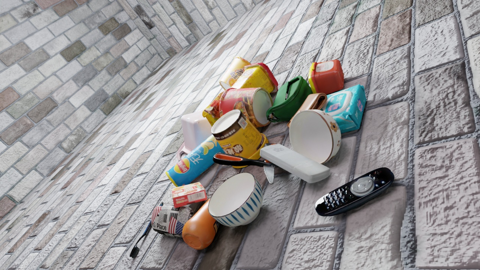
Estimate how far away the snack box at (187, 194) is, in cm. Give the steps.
Edges: (172, 198), (205, 190)
Physical span ≈ 8.2 cm
Span in the image = √((205 - 172)² + (198 - 190)²) = 34 px
Focal length ≈ 340 px
Distance = focal length × physical span / span in the image = 340 × 8.2 / 34 = 82.0 cm
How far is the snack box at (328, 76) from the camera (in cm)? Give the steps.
Edges: (308, 77), (344, 77)
Physical span ≈ 9.4 cm
Span in the image = 344 - 308 = 36 px
Distance = focal length × physical span / span in the image = 340 × 9.4 / 36 = 88.8 cm
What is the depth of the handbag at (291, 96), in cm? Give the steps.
Edges: (305, 79), (270, 121)
Physical span ≈ 15.0 cm
Span in the image = √((305 - 270)² + (121 - 79)²) = 55 px
Distance = focal length × physical span / span in the image = 340 × 15.0 / 55 = 92.7 cm
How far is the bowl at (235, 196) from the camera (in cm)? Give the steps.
Edges: (209, 200), (262, 200)
Physical span ≈ 10.9 cm
Span in the image = 262 - 209 = 53 px
Distance = focal length × physical span / span in the image = 340 × 10.9 / 53 = 69.9 cm
